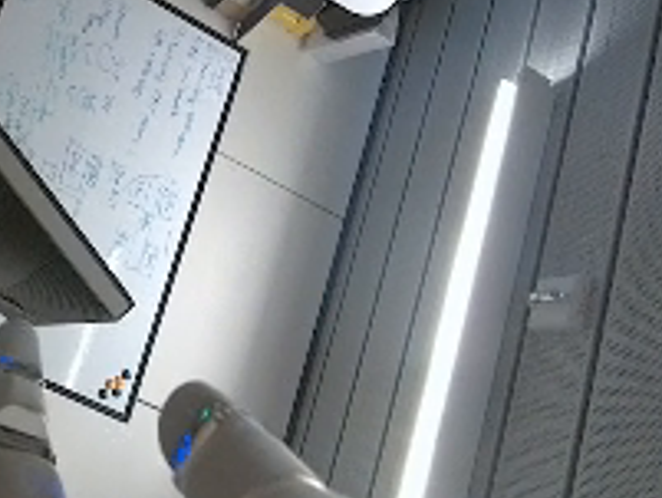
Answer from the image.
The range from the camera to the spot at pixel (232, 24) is 103 in.
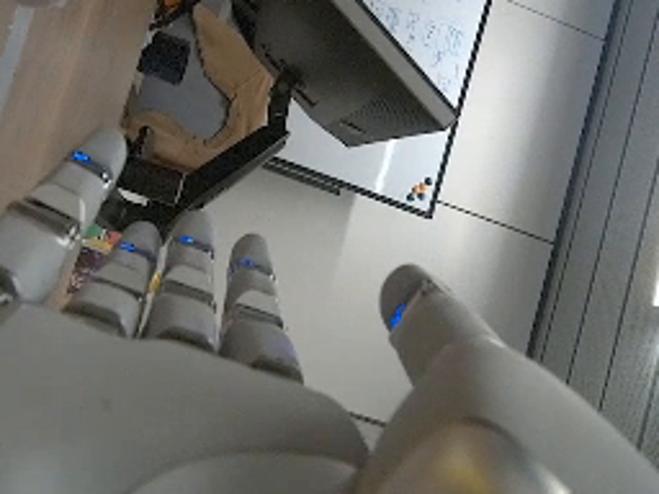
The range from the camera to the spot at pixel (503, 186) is 96 in.
